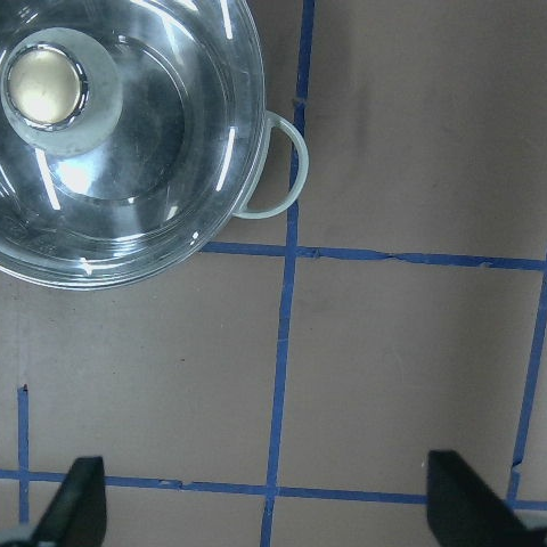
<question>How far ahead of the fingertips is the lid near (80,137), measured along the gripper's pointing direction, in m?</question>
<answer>0.143 metres</answer>
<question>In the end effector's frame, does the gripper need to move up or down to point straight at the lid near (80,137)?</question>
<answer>Up</answer>
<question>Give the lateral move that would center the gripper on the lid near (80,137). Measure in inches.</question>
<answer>Left 3.6 inches</answer>
